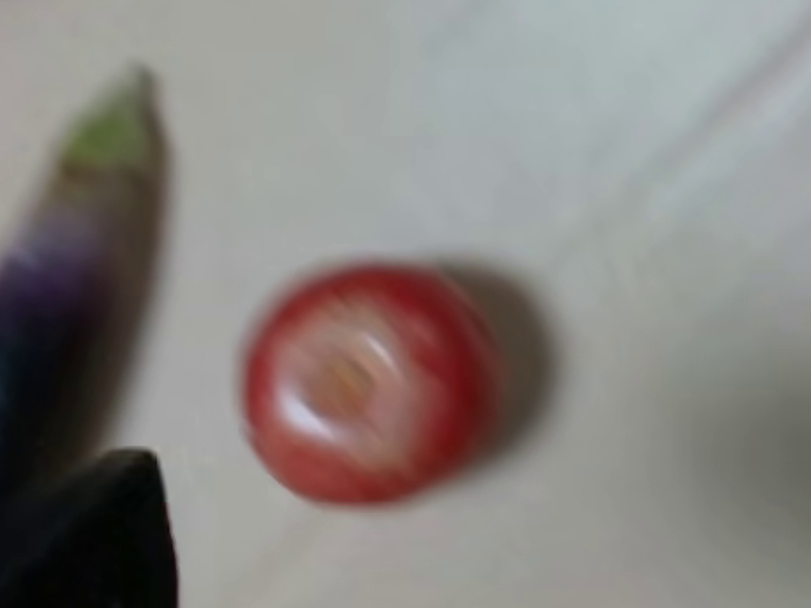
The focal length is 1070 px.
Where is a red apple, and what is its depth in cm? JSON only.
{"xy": [374, 381], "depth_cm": 28.6}
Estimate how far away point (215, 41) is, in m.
0.369
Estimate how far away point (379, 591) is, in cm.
34.3
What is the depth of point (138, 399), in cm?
34.9
